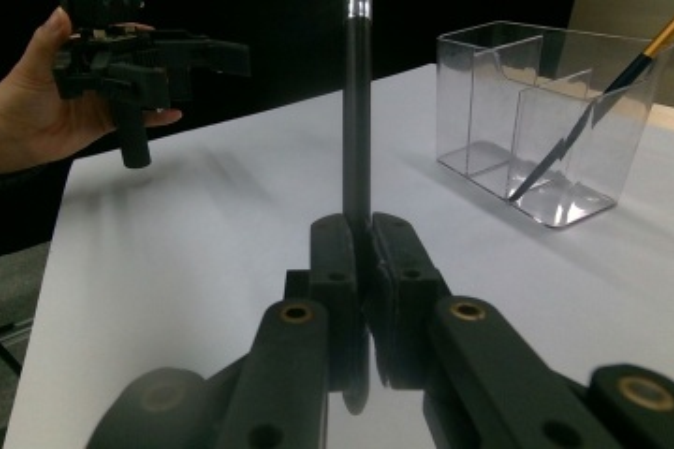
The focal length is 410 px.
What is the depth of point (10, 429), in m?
0.194
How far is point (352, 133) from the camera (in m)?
0.107
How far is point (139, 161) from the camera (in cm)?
35.5
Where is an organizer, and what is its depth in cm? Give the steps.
Pixel: (508, 60)
Endpoints: (532, 217), (557, 29)
Span in the image = √((557 - 532)² + (217 - 29)²) = 190 px
Actual span ≈ 12.7 cm
Distance = focal length · actual span / span in the image = 410 · 12.7 / 190 = 27.4 cm
